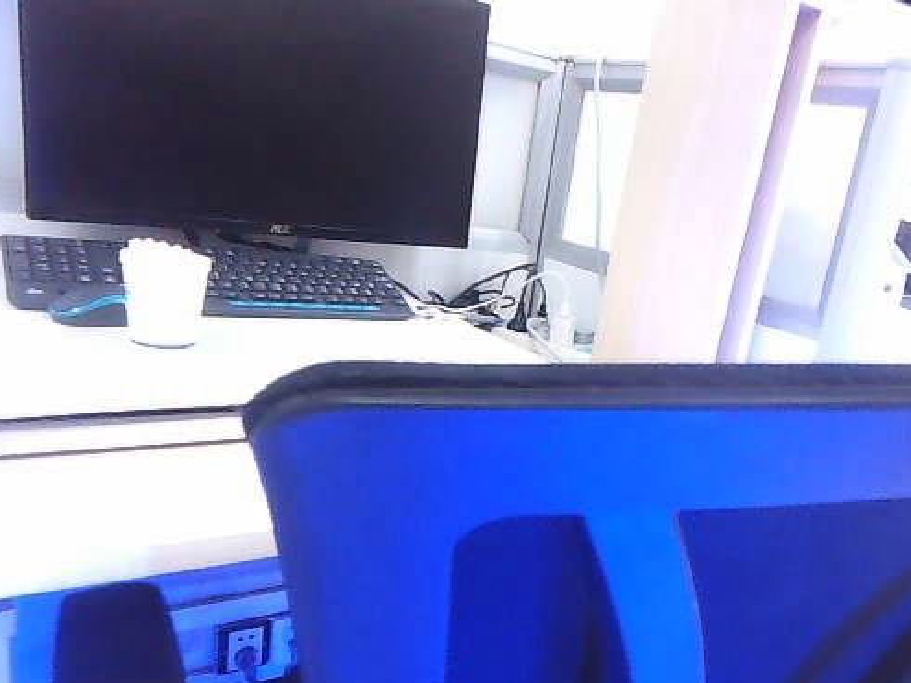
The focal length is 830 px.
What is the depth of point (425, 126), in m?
1.199
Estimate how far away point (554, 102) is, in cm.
144.5
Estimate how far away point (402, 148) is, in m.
1.196
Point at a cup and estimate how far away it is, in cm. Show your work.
Location: (166, 292)
Opposite edges: (148, 346), (169, 245)
Size in the image = sqrt((169 - 148)**2 + (346 - 245)**2) = 103 px
True size ~ 10.1 cm
Distance from the camera = focal length * true size / size in the image = 830 * 10.1 / 103 = 81.4 cm
